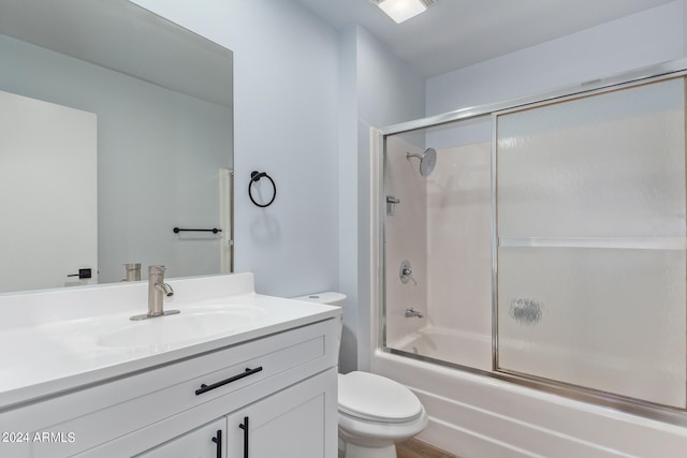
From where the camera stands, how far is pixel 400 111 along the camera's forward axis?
2430 mm

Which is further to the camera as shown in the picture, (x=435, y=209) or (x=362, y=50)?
(x=435, y=209)

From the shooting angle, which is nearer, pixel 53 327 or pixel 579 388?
pixel 53 327

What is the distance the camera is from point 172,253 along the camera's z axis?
1.27 metres

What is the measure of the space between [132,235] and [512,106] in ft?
5.99

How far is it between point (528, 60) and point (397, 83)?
3.03ft

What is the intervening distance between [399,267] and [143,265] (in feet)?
5.23

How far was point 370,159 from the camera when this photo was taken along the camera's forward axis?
2.10 metres

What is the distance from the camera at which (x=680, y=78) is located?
133 cm

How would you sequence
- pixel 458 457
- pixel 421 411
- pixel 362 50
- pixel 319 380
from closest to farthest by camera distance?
pixel 319 380 < pixel 421 411 < pixel 458 457 < pixel 362 50

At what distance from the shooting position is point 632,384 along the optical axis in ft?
5.24

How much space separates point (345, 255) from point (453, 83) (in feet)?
5.68

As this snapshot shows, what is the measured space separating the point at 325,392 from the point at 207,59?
1.42 m

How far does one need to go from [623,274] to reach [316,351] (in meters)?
1.70

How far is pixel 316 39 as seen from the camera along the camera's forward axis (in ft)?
6.24

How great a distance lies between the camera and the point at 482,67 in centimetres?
250

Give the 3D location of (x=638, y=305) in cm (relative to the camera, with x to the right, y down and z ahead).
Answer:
(148, 38, 163)

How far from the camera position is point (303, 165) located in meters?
1.81

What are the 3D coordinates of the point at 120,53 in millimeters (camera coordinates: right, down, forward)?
(-805, -636, 1178)

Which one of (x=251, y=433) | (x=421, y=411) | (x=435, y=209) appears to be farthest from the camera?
(x=435, y=209)

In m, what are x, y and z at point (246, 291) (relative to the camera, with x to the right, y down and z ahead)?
(-0.43, 0.28, 1.45)

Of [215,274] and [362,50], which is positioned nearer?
[215,274]

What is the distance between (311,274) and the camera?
1854 millimetres
